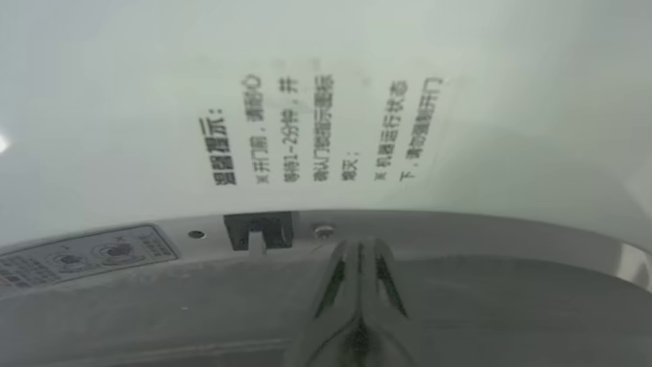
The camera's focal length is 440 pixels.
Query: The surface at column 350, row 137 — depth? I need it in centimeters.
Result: 9cm
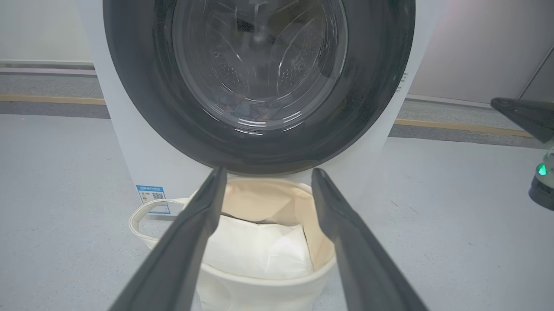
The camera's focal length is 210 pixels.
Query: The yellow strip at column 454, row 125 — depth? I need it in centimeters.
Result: 119cm
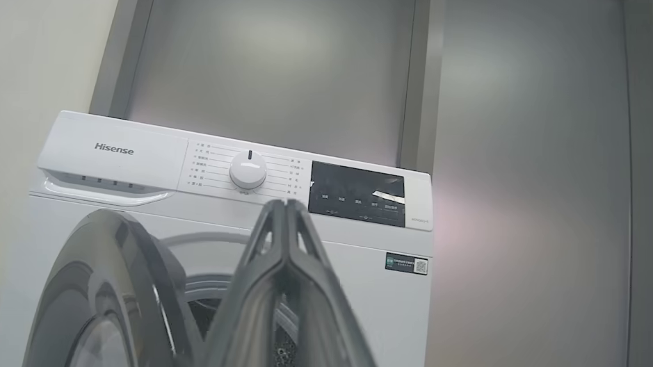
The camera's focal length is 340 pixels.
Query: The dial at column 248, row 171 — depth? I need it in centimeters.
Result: 47cm
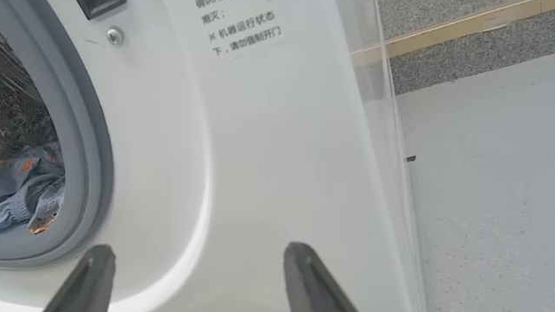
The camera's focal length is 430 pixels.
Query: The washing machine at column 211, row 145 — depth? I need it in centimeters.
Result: 22cm
